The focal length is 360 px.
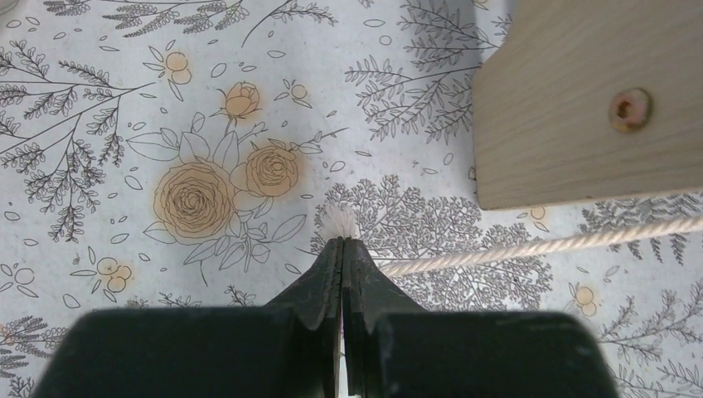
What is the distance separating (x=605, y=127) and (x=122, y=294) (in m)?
0.210

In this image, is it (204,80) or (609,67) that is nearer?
(609,67)

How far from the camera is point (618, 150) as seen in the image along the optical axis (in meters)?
0.102

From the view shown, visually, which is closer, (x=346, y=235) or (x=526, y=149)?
(x=526, y=149)

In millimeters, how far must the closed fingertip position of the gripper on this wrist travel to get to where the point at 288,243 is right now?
44

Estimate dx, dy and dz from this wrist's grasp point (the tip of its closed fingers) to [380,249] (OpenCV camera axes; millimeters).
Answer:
(16, 5, 36)

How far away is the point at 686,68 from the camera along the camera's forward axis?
83mm

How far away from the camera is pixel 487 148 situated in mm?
179

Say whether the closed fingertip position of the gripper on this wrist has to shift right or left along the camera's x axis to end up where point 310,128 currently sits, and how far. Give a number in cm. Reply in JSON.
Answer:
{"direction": "left", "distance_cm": 2.0}

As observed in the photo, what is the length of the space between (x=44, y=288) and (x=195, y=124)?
0.105m

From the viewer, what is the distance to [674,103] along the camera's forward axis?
0.281 ft

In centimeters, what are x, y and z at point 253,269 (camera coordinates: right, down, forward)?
(-5.0, 3.3, 17.8)

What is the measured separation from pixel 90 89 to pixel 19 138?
0.040 m

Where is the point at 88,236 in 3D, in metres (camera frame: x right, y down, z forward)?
(-0.129, 0.016, 0.171)

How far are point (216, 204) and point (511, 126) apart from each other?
0.144 m

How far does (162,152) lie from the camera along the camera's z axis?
0.178 m

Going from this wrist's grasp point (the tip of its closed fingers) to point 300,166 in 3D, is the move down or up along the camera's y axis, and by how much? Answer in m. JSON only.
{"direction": "up", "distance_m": 0.038}

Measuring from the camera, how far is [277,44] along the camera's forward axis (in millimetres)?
187

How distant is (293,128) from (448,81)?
3.50 inches

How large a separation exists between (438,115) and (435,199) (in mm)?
46

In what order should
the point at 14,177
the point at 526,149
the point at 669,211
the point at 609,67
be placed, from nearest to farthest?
the point at 609,67, the point at 526,149, the point at 14,177, the point at 669,211

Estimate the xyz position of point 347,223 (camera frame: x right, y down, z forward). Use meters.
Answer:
(-0.003, 0.011, 0.184)

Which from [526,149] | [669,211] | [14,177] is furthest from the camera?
[669,211]

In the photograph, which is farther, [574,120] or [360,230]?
[360,230]

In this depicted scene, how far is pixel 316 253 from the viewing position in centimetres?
18.2

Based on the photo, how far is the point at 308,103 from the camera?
18.7 cm

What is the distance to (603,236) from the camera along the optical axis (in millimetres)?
196
